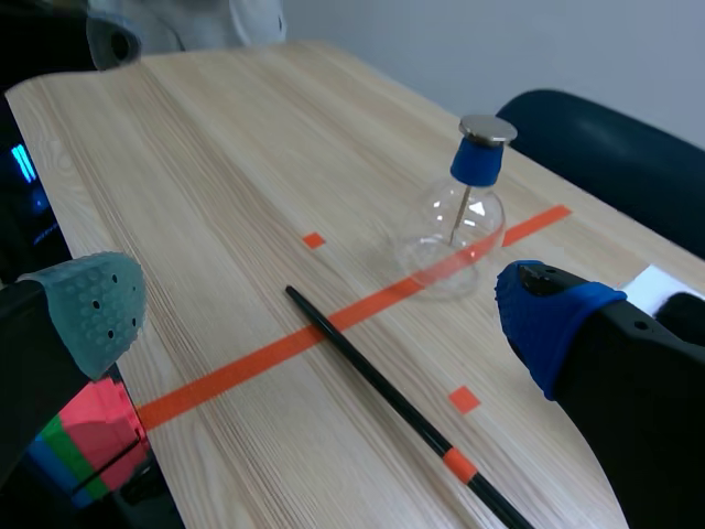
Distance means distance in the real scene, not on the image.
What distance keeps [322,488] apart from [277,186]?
34.3cm

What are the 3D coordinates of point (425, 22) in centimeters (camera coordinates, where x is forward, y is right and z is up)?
(93.9, 14.5, 52.6)

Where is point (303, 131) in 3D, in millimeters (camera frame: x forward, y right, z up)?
(623, -81, 189)

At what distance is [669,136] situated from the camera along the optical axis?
600 millimetres

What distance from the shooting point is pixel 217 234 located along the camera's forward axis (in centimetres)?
44.2

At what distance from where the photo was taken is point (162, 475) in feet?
0.899

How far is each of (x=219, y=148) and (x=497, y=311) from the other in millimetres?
400

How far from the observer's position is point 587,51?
76.9 cm

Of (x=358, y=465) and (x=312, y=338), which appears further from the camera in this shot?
(x=312, y=338)

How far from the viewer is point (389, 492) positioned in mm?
283

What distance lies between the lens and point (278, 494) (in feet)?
0.894

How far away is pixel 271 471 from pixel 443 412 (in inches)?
5.23

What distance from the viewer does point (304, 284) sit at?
40.6cm

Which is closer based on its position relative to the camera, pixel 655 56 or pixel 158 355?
pixel 158 355

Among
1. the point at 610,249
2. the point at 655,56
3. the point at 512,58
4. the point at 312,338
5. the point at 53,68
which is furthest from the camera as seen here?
the point at 512,58

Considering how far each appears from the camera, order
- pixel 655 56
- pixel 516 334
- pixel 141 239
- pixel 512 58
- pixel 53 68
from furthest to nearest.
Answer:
1. pixel 512 58
2. pixel 655 56
3. pixel 141 239
4. pixel 53 68
5. pixel 516 334

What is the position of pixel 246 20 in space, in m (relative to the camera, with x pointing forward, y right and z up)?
(0.836, -0.222, 0.474)

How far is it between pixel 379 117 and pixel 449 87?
35.7 centimetres

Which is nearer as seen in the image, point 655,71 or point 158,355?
point 158,355

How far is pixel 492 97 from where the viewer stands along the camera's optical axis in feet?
2.999

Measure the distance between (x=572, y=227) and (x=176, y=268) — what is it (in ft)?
1.496

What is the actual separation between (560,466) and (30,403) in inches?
13.03

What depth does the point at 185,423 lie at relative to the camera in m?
0.297
